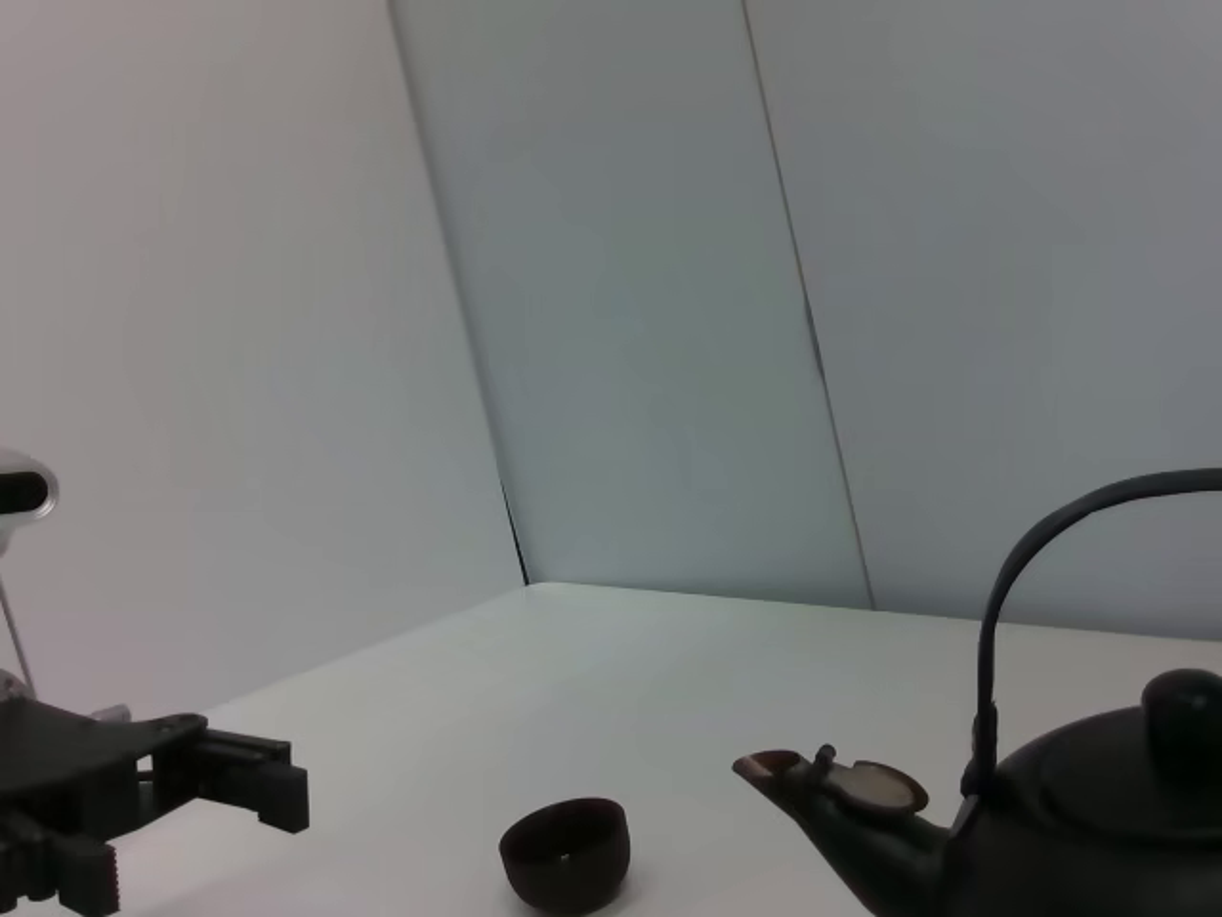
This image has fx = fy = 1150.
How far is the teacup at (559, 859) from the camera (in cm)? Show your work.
Physical span ≈ 4.8 cm
Edge pixels: (504, 869), (628, 848)
Span in the image = √((628 - 504)² + (869 - 848)²) = 126 px
Depth = focal length · physical span / span in the image = 1150 · 4.8 / 126 = 43.8 cm
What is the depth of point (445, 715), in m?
0.73
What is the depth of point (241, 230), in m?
0.90
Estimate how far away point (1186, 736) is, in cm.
25.4
